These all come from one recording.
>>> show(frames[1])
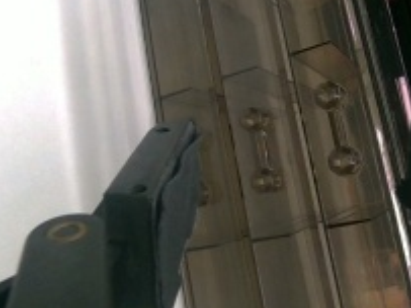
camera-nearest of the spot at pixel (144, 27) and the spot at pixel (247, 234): the spot at pixel (247, 234)
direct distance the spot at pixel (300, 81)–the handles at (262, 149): 3.2 centimetres
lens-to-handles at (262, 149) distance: 18.3 centimetres
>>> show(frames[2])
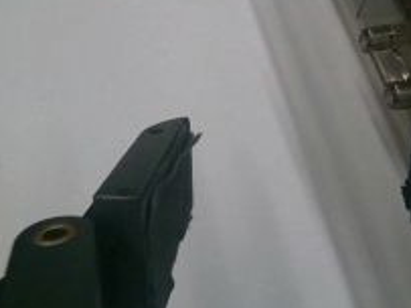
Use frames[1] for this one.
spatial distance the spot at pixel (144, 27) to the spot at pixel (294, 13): 7.8 centimetres
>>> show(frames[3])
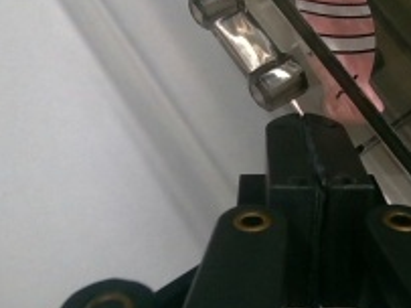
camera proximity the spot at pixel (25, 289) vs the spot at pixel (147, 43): the spot at pixel (25, 289)
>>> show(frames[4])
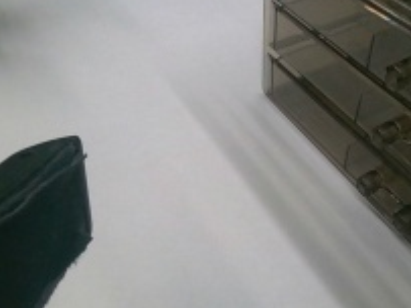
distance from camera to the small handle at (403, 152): 18.4 centimetres
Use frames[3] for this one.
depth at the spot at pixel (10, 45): 15.8 centimetres
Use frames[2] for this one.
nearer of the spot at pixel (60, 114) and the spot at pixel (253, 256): the spot at pixel (253, 256)
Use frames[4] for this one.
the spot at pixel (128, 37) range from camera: 34.7 centimetres
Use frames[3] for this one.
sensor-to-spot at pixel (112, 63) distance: 15.6 centimetres
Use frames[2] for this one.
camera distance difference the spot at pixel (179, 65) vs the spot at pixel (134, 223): 14.3 centimetres
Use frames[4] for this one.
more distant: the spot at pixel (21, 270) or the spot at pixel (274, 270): the spot at pixel (274, 270)
